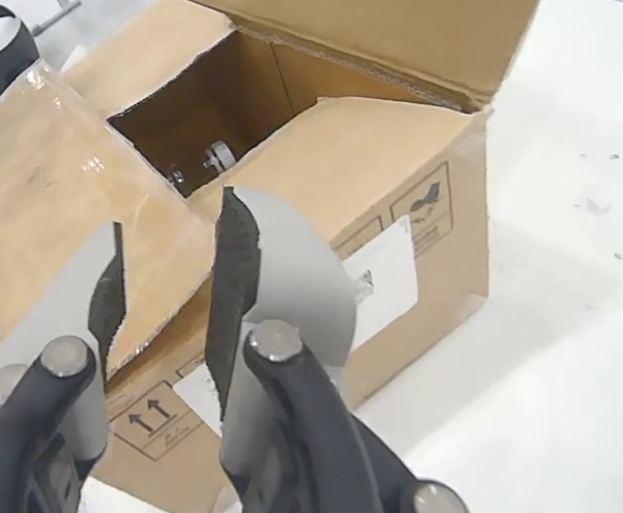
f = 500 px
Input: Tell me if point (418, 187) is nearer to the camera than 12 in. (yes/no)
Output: Yes
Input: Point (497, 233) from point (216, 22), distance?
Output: 9.6 in
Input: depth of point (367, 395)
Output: 13.0 in
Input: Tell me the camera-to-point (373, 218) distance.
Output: 8.6 in
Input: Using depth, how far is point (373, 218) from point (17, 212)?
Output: 7.5 in
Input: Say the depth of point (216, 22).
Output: 13.1 in
